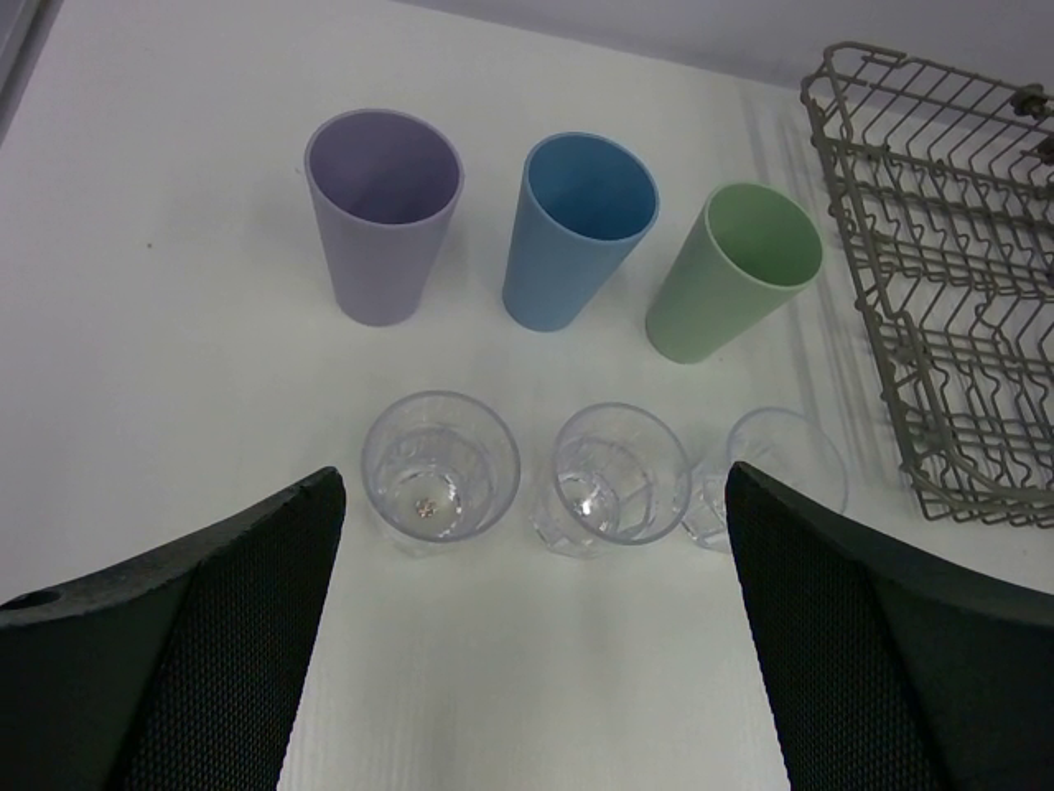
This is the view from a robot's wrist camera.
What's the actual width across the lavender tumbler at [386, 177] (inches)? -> I'd estimate 3.1 in.
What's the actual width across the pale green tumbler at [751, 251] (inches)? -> I'd estimate 2.9 in.
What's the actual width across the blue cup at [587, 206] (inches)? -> I'd estimate 3.0 in.
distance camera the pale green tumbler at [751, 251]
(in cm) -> Approximately 46.7 cm.
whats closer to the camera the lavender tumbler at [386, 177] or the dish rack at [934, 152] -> Looks like the lavender tumbler.
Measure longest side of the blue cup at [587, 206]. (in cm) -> close to 13.1 cm
